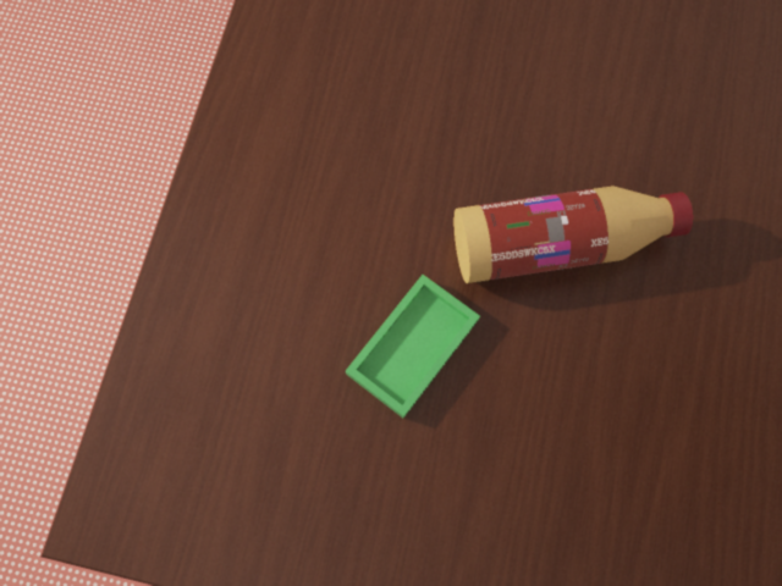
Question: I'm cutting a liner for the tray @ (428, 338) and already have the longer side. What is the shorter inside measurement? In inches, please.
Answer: 1.6

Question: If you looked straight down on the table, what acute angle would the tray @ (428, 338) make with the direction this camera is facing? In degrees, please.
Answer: 36

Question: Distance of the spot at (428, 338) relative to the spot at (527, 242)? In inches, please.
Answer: 3.7

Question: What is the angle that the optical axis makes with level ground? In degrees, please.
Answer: 74

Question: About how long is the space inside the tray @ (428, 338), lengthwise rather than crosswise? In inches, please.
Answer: 3.0

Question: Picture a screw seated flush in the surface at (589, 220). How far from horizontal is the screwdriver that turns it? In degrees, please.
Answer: 81

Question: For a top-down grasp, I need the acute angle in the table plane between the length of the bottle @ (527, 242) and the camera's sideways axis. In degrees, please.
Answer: 9

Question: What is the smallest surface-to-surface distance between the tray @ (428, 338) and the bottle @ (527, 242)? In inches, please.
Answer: 0.5

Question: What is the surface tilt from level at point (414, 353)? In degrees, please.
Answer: 0

